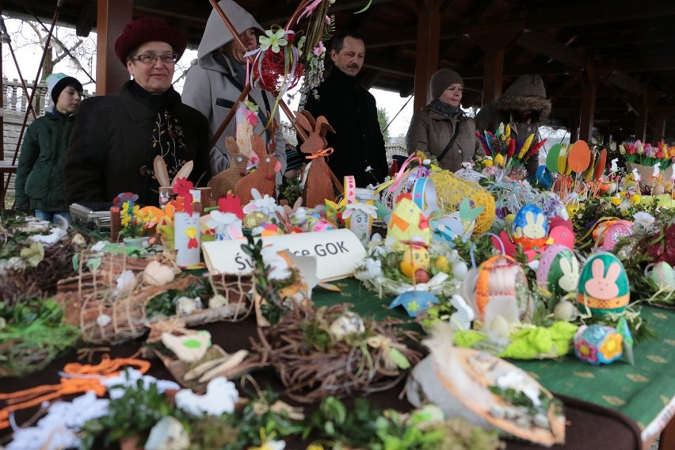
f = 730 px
Operator: Can you tell how far the wooden bunny cutout at (318, 158) is from the camera? Answer in a sentence.
Robot: The depth of the wooden bunny cutout at (318, 158) is 2.12 metres.
Operator: From where this photo was taken, how far away is the woman in red knit hat at (138, 124)? Answer in a sentence.
Robot: Looking through the camera, the woman in red knit hat at (138, 124) is about 2.26 metres away.
Operator: how far away is the teal decorated egg at (603, 284) from the camera in this shot
Answer in a sentence.
Robot: In this image, the depth of the teal decorated egg at (603, 284) is roughly 1.34 metres.
Operator: Which object has the greater depth, the spot at (568, 348) or the spot at (392, 259)? Answer in a sentence.
Robot: Out of the spot at (568, 348) and the spot at (392, 259), the one further from the camera is the spot at (392, 259).
